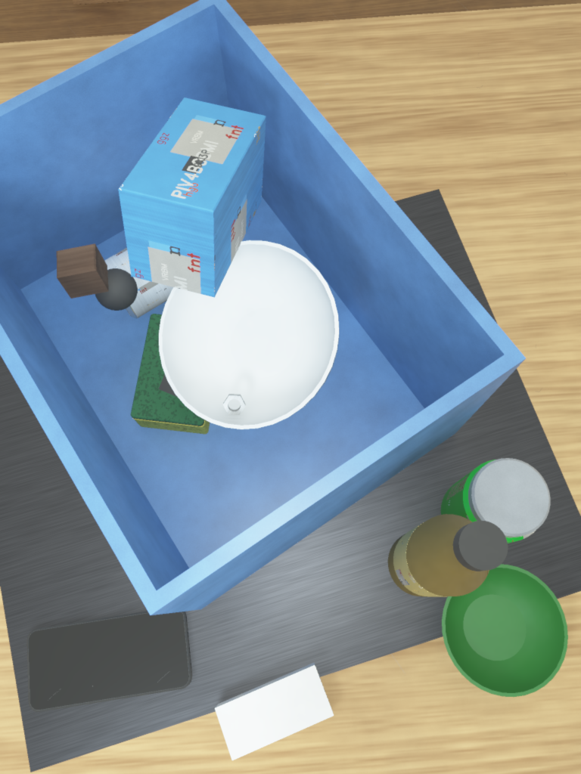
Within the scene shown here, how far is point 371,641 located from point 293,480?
0.540 ft

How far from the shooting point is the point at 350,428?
26.26 inches

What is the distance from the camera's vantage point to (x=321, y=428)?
667 millimetres

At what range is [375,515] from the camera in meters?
0.643

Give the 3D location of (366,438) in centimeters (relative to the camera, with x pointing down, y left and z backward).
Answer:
(5.1, -7.6, -66.4)

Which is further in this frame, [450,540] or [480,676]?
[480,676]

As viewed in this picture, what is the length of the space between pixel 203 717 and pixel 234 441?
0.253 meters

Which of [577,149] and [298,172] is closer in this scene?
[298,172]

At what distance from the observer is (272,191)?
70.5cm

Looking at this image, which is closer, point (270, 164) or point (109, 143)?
point (109, 143)

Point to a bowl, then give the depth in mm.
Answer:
[506,633], 606 mm

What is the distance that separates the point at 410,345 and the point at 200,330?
0.625ft

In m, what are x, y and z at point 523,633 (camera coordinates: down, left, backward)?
(0.225, -0.212, -0.606)

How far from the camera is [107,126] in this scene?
600mm

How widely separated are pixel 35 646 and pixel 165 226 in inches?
15.89

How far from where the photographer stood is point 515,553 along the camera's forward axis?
631mm

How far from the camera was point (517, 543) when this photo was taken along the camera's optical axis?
633 mm

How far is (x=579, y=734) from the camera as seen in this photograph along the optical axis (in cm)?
58.4
